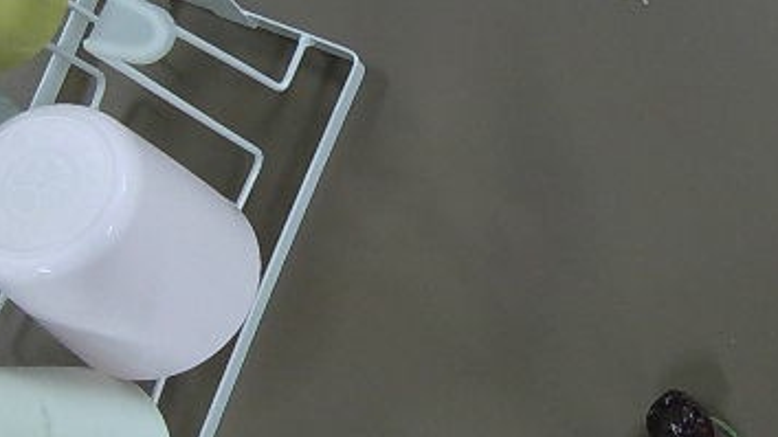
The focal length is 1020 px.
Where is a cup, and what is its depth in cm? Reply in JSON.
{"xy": [117, 249], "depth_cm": 29.2}
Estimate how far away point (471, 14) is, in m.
0.459
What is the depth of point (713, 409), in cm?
42.8
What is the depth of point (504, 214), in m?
0.444
